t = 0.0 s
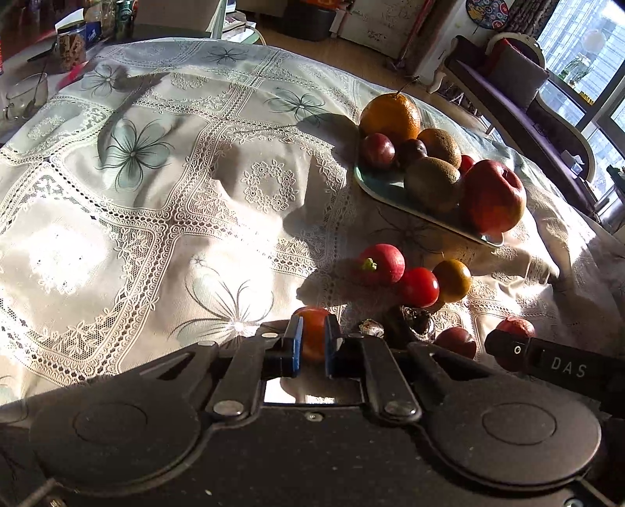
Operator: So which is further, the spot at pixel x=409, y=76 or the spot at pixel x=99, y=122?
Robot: The spot at pixel x=409, y=76.
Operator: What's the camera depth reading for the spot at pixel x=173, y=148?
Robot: 0.220 m.
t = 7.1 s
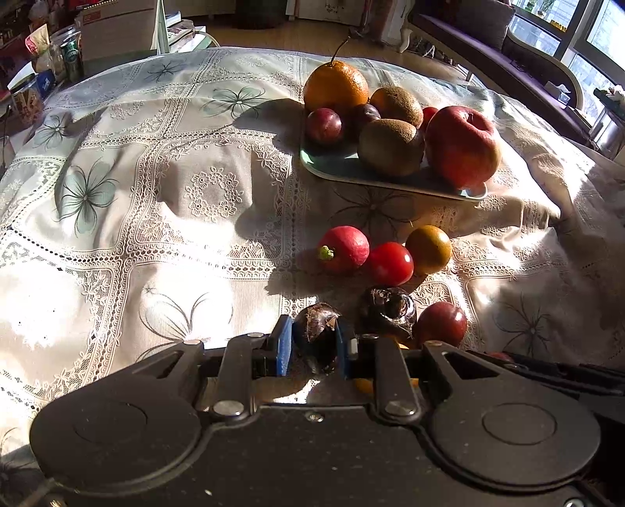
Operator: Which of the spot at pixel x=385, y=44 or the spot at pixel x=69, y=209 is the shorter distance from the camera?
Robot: The spot at pixel x=69, y=209.
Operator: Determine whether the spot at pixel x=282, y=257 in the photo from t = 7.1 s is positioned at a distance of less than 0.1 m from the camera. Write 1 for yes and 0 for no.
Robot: 0
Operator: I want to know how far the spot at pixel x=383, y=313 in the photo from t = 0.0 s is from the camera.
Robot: 0.218 m.
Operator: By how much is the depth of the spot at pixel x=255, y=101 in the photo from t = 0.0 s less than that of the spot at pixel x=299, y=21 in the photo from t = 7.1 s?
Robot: 1.665 m.
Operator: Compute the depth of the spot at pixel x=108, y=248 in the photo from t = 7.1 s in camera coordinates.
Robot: 0.186 m.
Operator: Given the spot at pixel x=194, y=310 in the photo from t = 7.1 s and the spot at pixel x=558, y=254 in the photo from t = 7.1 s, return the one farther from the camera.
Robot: The spot at pixel x=558, y=254 in the photo from t = 7.1 s.
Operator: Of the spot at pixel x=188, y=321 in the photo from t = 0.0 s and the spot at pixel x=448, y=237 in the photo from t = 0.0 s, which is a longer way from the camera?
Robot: The spot at pixel x=448, y=237 in the photo from t = 0.0 s.
